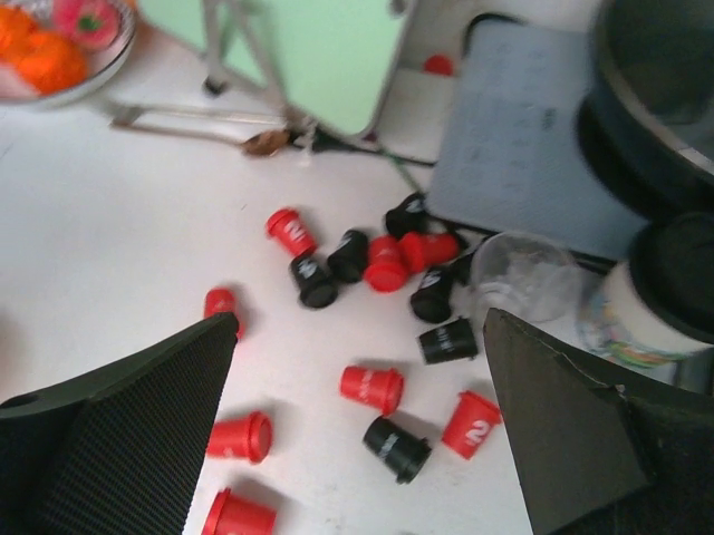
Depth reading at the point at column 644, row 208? 13.8 inches
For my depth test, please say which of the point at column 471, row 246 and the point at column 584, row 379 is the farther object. The point at column 471, row 246
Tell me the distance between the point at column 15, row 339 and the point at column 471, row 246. 15.9 inches
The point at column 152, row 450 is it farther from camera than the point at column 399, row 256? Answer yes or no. No
